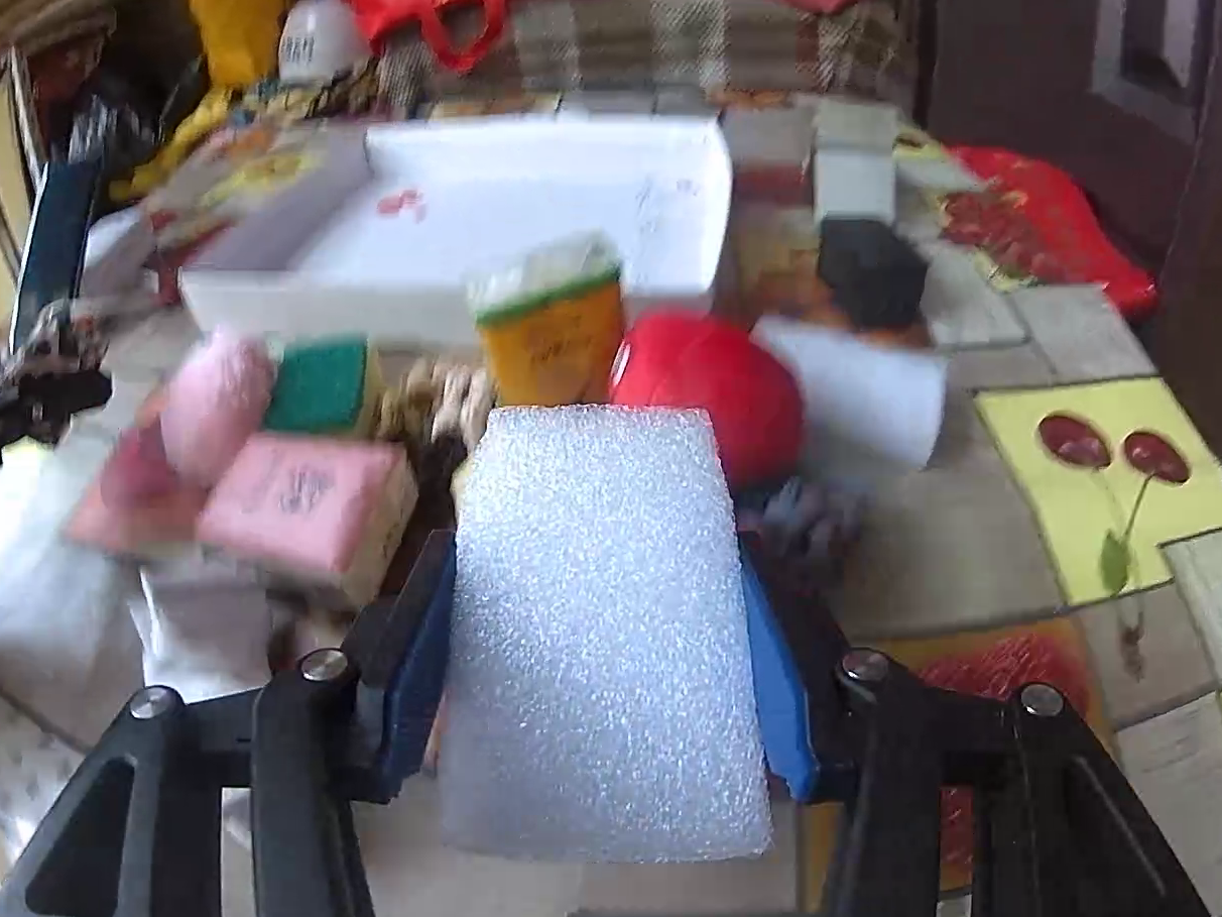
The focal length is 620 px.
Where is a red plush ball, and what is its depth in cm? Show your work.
Location: (678, 359)
Opposite edges: (629, 331), (799, 453)
Span in pixels = √((799 − 629)² + (453 − 331)²) = 209 px
True span ≈ 6.6 cm
Distance = focal length × true span / span in pixels = 620 × 6.6 / 209 = 19.6 cm
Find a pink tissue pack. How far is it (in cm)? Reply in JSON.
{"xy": [319, 509], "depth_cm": 18.0}
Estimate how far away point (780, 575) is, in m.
0.10
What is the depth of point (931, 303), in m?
0.31
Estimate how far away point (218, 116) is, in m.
0.85
